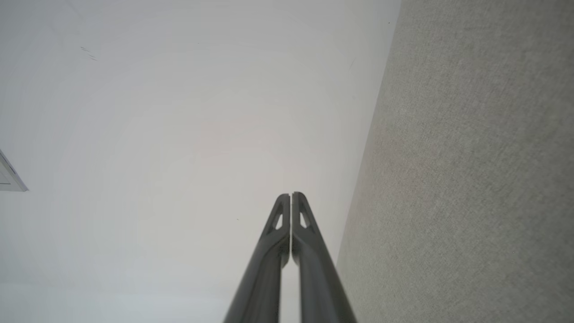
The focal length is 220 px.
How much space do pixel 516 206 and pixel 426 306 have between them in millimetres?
135

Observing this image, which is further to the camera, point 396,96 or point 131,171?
point 131,171

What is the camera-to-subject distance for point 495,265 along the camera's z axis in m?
0.142

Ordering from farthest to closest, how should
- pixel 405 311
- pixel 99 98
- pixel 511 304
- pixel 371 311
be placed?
pixel 99 98
pixel 371 311
pixel 405 311
pixel 511 304

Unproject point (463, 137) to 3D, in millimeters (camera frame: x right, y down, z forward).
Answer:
(139, -19, 169)

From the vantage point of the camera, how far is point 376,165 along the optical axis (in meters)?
0.339

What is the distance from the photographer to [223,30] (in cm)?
41.7

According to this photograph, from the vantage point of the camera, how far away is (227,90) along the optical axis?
0.460 m

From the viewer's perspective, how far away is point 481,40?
0.504ft

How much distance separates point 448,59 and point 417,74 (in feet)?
0.164

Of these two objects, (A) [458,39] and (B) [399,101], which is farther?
(B) [399,101]

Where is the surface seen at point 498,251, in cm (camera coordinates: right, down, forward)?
(14.0, 6.0, 14.0)

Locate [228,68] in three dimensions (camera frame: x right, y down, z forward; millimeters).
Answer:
(-115, -187, 443)

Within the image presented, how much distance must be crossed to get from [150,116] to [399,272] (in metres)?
0.533

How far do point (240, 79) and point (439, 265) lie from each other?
17.07 inches

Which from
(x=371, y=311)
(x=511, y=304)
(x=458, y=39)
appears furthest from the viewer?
(x=371, y=311)

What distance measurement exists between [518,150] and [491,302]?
10.4cm

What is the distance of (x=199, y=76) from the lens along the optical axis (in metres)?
0.449

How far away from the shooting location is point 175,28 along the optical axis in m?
0.416

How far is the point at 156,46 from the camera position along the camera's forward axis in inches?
16.81

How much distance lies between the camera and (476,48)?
159mm

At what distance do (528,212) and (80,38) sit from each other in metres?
0.679

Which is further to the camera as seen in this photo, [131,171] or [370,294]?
[131,171]
